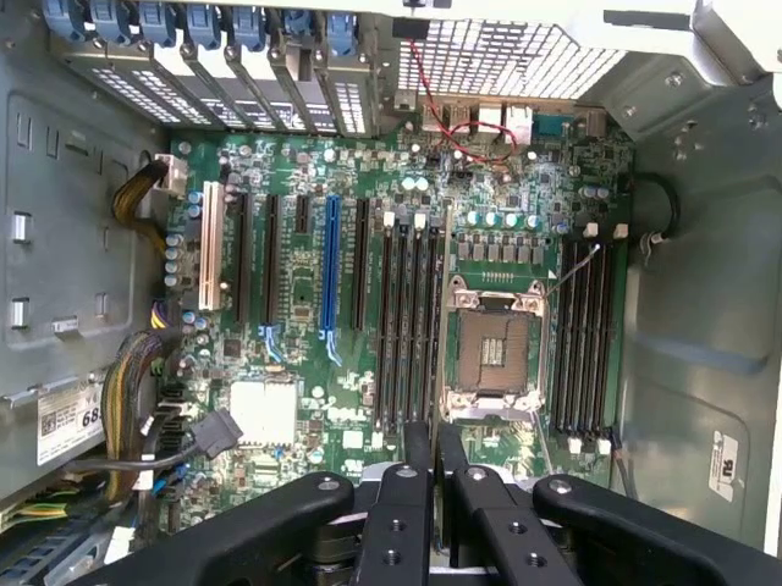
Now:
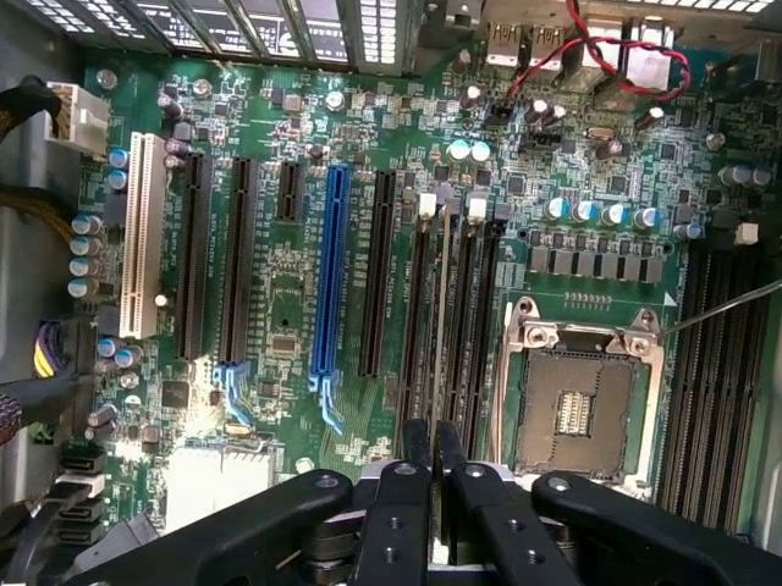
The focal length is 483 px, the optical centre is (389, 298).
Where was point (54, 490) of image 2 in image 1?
[158, 410]
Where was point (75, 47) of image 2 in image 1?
[166, 129]
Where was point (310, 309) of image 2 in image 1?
[318, 289]
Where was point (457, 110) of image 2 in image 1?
[407, 158]
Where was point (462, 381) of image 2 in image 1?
[418, 332]
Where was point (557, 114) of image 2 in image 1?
[468, 159]
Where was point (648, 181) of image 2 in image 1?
[533, 198]
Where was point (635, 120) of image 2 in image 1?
[522, 159]
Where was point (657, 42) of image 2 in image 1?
[522, 116]
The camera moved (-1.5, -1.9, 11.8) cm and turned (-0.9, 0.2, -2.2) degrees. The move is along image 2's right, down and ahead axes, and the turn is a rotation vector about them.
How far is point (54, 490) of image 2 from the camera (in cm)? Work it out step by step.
Same point in image 1: (158, 410)
Lens distortion: small
Without the rotation = (158, 410) rotated by (0.9, -0.2, 2.2) degrees = (153, 393)
Shift in x = 153 - 54 = 99 px
Pixels from centre = 153 - 389 = -236 px
Depth = (focal length * move right - pixels from centre * move ahead) / shift = (483 * (-1.5) - (-236) * 11.8) / 99 = (-724.5 - (-2784.8)) / 99 = 2060.3 / 99 = 20.8 cm
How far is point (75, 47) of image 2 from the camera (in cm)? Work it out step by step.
Same point in image 1: (166, 129)
Lens distortion: small
Without the rotation = (166, 129) rotated by (0.9, -0.2, 2.2) degrees = (170, 112)
Shift in x = 170 - 75 = 95 px
Pixels from centre = 170 - 389 = -219 px
Depth = (focal length * move right - pixels from centre * move ahead) / shift = (483 * (-1.5) - (-219) * 11.8) / 95 = (-724.5 - (-2584.2)) / 95 = 1859.7 / 95 = 19.6 cm
